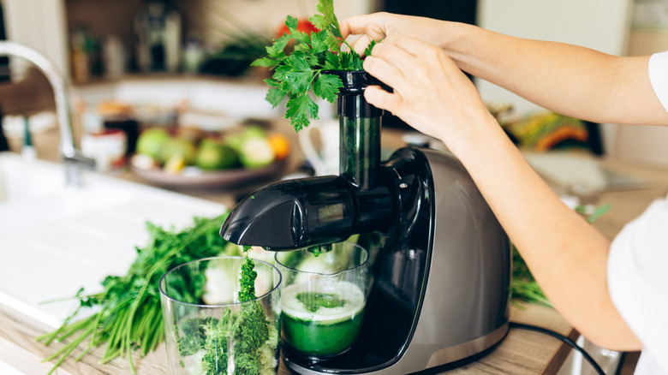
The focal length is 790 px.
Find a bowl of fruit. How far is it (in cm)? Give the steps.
Position in the image: (209, 157)
Opposite edges: (130, 160), (288, 153)
Size in the image = √((288 − 130)² + (160 − 153)²) = 158 px
Physical size ≈ 32.8 cm
Distance = focal length × physical size ÷ size in the image = 790 × 32.8 ÷ 158 = 164.0 cm
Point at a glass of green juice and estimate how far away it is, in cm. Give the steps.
Position in the image: (323, 297)
Opposite edges: (313, 355), (331, 244)
Size in the image = √((331 − 313)² + (355 − 244)²) = 112 px
Physical size ≈ 12.1 cm
Distance = focal length × physical size ÷ size in the image = 790 × 12.1 ÷ 112 = 85.3 cm
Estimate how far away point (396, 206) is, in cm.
87.7
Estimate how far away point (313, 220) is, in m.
0.82
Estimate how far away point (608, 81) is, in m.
1.01
